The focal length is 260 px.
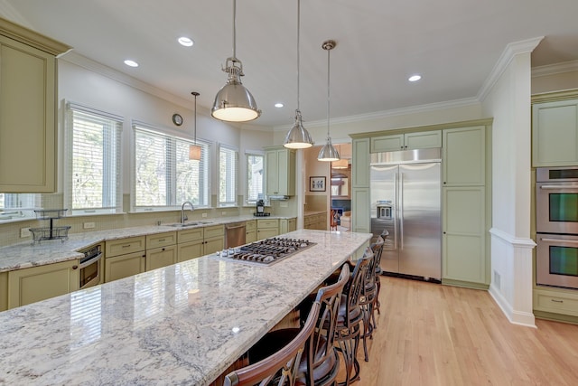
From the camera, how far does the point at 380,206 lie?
4301 mm

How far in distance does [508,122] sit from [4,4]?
5.05m

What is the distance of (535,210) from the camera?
111 inches

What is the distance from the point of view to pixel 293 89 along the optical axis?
3.97 metres

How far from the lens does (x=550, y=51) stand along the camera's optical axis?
9.46 ft

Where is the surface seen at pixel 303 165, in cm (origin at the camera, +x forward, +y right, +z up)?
(582, 34, 62)

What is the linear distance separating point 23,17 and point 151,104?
5.21 feet

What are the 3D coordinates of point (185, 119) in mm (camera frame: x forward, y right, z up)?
(4430, -1794, 1269)

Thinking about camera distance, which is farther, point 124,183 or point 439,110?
point 439,110

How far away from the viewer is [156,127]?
3.92 metres

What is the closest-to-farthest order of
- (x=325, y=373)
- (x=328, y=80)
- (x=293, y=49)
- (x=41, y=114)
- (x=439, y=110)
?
1. (x=325, y=373)
2. (x=41, y=114)
3. (x=293, y=49)
4. (x=328, y=80)
5. (x=439, y=110)

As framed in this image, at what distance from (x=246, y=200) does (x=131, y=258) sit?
2906 millimetres

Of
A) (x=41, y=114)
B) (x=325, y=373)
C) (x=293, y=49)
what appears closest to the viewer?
(x=325, y=373)

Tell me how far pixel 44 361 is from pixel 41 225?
2.69 metres

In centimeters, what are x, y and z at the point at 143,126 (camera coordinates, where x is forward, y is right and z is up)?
(374, -214, 98)

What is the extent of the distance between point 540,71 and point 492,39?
4.14 ft

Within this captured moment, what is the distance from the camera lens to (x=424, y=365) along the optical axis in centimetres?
207

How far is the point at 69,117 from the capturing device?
2.91 m

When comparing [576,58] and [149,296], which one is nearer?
[149,296]

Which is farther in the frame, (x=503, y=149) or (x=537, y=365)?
(x=503, y=149)

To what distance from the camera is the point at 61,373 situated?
27.0 inches

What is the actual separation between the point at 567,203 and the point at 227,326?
3657 millimetres

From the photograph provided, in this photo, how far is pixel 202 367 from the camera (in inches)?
28.2
